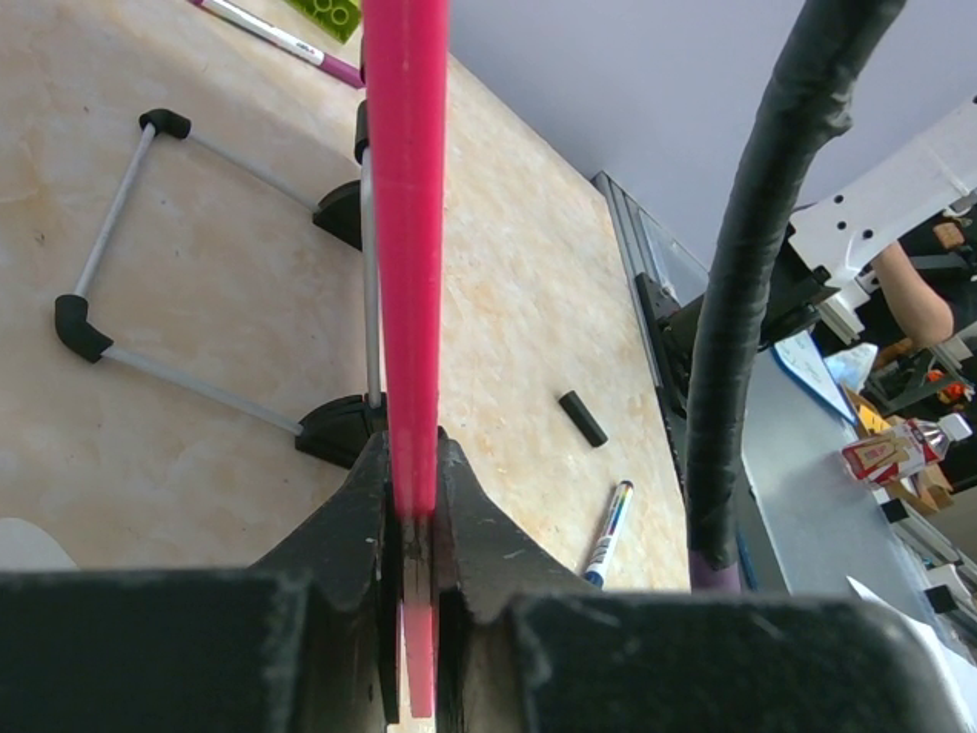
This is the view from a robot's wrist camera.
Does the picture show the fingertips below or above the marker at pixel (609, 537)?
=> above
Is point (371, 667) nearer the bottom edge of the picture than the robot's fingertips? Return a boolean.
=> true
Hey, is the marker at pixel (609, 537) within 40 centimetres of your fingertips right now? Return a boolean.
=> true
